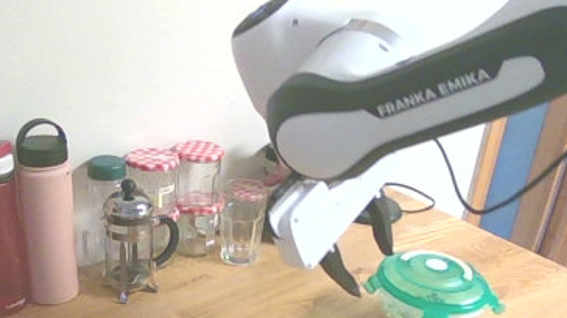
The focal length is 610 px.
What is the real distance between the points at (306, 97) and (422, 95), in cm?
9.1
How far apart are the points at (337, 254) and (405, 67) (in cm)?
30.3
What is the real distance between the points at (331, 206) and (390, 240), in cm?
13.1
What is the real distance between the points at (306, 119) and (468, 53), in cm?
12.9
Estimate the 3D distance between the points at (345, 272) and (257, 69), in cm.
26.4
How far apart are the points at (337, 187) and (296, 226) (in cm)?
7.3
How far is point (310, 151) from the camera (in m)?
0.495
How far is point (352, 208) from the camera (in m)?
0.696
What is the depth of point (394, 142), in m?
0.466
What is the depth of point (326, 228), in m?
0.673
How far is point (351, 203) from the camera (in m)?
0.693
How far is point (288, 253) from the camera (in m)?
0.659
